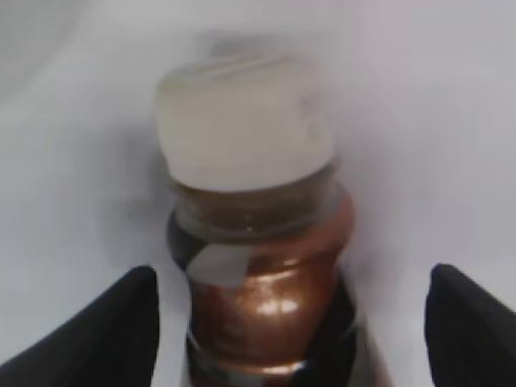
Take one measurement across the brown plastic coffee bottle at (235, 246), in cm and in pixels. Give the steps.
Real size: about 3.4 cm
Endpoints: (171, 251), (348, 239)
Size in pixels = sqrt((348 - 171)^2 + (251 - 239)^2) = 177 px
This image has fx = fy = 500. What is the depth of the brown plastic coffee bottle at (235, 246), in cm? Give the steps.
Depth = focal length * real size / size in pixels = 500 * 3.4 / 177 = 9.6 cm
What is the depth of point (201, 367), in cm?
10.0
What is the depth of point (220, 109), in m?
0.078
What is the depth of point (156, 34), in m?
0.113
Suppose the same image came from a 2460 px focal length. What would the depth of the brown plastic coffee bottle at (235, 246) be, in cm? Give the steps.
Depth = focal length * real size / size in pixels = 2460 * 3.4 / 177 = 47.3 cm
